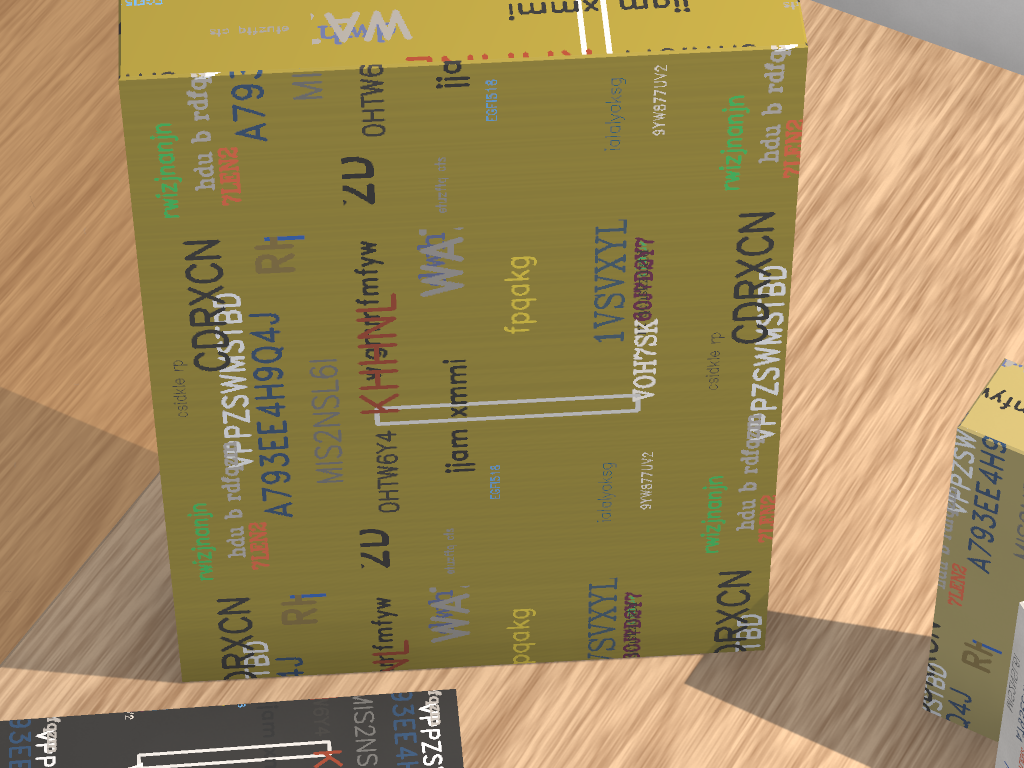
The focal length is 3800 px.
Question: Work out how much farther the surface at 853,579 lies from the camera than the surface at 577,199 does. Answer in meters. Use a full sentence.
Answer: Seen from the camera, the surface at 853,579 lies further off than the surface at 577,199 by about 0.20 metres.

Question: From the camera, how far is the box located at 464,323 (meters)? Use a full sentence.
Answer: The camera sees the box located at 464,323 at a depth of 1.24 metres.

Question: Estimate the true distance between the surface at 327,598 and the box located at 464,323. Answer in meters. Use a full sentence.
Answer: Measured point to point, the surface at 327,598 and the box located at 464,323 are 0.15 metres apart.

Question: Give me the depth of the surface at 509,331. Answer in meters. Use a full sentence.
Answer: From the viewpoint of this photo, the surface at 509,331 is 1.25 metres away.

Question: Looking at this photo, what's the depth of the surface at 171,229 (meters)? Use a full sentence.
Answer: The camera is separated from the surface at 171,229 by 1.20 metres.

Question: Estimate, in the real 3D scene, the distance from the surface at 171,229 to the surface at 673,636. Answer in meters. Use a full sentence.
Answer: The Euclidean distance from the surface at 171,229 to the surface at 673,636 measures 0.27 metres.

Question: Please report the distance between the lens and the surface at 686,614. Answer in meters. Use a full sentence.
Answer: Looking through the camera, the surface at 686,614 is about 1.36 metres away.

